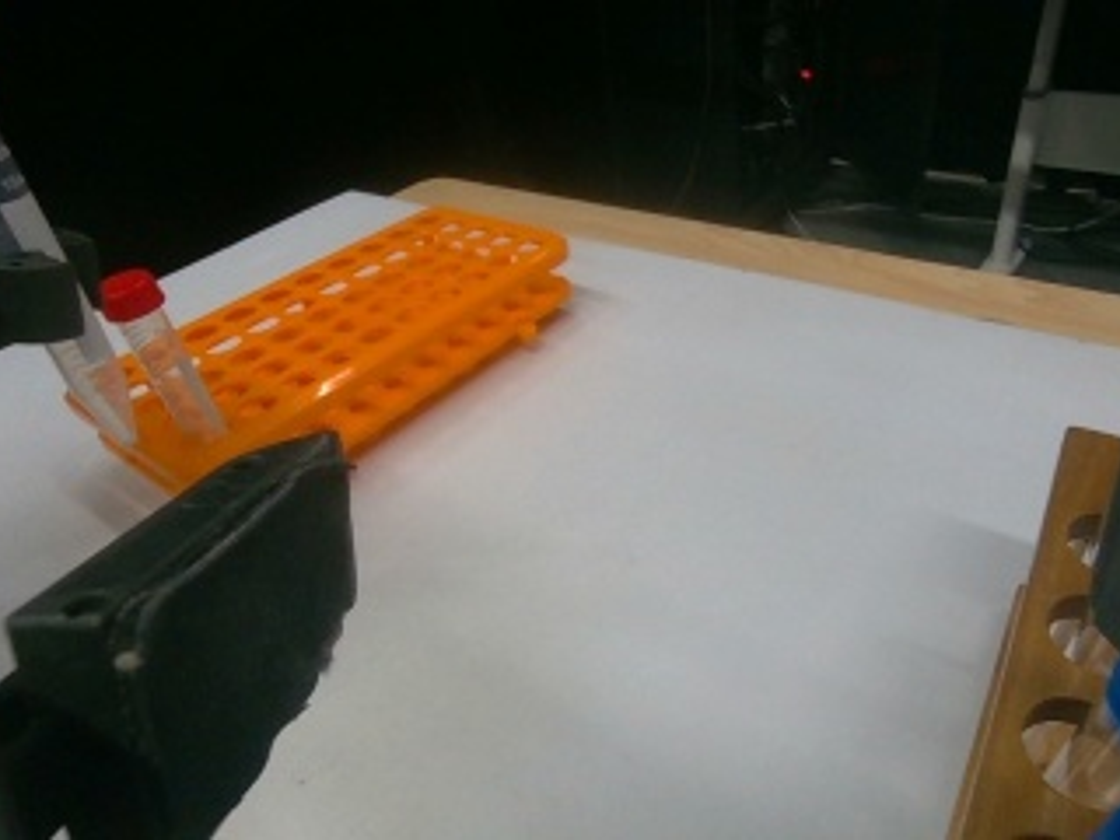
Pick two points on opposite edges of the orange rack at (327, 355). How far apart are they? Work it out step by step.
Physical span ≈ 24.4 cm
Opposite edges: (128, 460), (566, 241)
Span in the image = √((566 − 128)² + (460 − 241)²) = 490 px
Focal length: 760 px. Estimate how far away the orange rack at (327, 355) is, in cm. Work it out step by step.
Depth = focal length × physical span / span in the image = 760 × 24.4 / 490 = 37.8 cm
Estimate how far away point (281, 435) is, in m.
0.327
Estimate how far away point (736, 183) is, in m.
1.726
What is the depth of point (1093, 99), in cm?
144.9
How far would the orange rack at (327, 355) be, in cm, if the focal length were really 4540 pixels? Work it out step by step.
Depth = focal length × physical span / span in the image = 4540 × 24.4 / 490 = 226.1 cm
